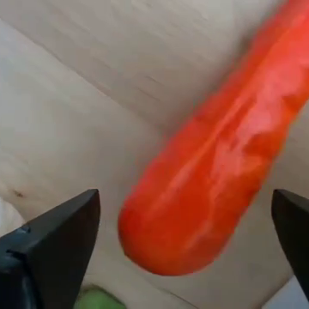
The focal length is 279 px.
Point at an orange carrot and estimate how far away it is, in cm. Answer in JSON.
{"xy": [234, 146], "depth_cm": 8.7}
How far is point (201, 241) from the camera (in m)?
0.089
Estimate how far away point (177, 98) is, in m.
0.115
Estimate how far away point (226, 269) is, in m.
0.142
